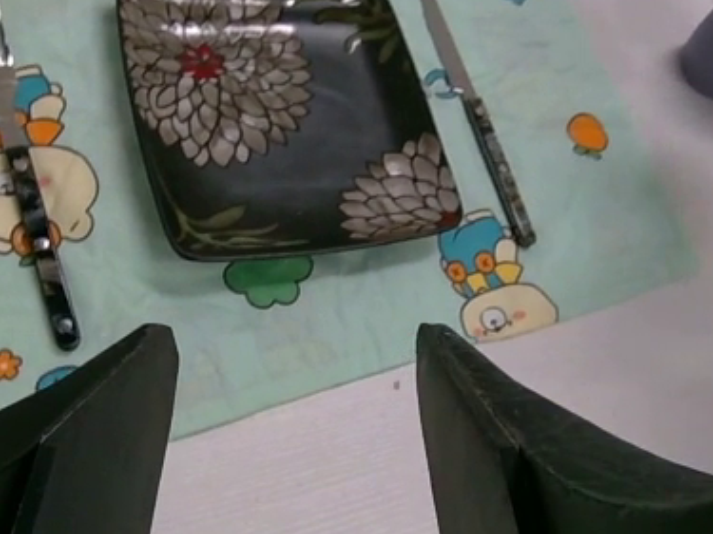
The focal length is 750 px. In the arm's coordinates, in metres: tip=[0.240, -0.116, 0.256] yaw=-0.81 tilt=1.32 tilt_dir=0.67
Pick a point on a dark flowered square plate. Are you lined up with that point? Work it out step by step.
Dark flowered square plate: at (278, 113)
Going straight down, the gripper lands at: (144, 486)
Offset right in the image: about 0.062 m
Offset up in the image: about 0.228 m
Image right, in the arm's axes = (cos(yaw), sin(yaw)) = (cos(-0.81), sin(-0.81)) = (0.689, -0.724)
Image up, in the arm's axes = (-sin(yaw), cos(yaw)) = (0.724, 0.689)
Move = offset right * image right + offset up * image up = 0.062 * (0.689, -0.724) + 0.228 * (0.724, 0.689) = (0.208, 0.112) m
Target = tip + move = (0.240, -0.116) + (0.208, 0.112) = (0.448, -0.004) m
Distance to move = sqrt(0.208^2 + 0.112^2) = 0.236 m
Lined up (within 0.02 m)? 0.236 >= 0.02, so no
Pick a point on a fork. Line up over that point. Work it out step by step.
Fork: at (12, 160)
Going straight down, the gripper lands at: (144, 486)
Offset right in the image: about -0.086 m
Offset up in the image: about 0.165 m
Image right, in the arm's axes = (cos(yaw), sin(yaw)) = (cos(-0.81), sin(-0.81)) = (0.689, -0.724)
Image up, in the arm's axes = (-sin(yaw), cos(yaw)) = (0.724, 0.689)
Move = offset right * image right + offset up * image up = -0.086 * (0.689, -0.724) + 0.165 * (0.724, 0.689) = (0.060, 0.176) m
Target = tip + move = (0.240, -0.116) + (0.060, 0.176) = (0.300, 0.060) m
Distance to move = sqrt(0.060^2 + 0.176^2) = 0.186 m
Lined up to begin with (within 0.02 m)? 0.186 >= 0.02, so no
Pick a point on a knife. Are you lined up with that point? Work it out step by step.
Knife: at (483, 137)
Going straight down, the gripper lands at: (144, 486)
Offset right in the image: about 0.214 m
Offset up in the image: about 0.244 m
Image right, in the arm's axes = (cos(yaw), sin(yaw)) = (cos(-0.81), sin(-0.81)) = (0.689, -0.724)
Image up, in the arm's axes = (-sin(yaw), cos(yaw)) = (0.724, 0.689)
Move = offset right * image right + offset up * image up = 0.214 * (0.689, -0.724) + 0.244 * (0.724, 0.689) = (0.324, 0.013) m
Target = tip + move = (0.240, -0.116) + (0.324, 0.013) = (0.564, -0.103) m
Distance to move = sqrt(0.324^2 + 0.013^2) = 0.324 m
Lined up (within 0.02 m)? 0.324 >= 0.02, so no
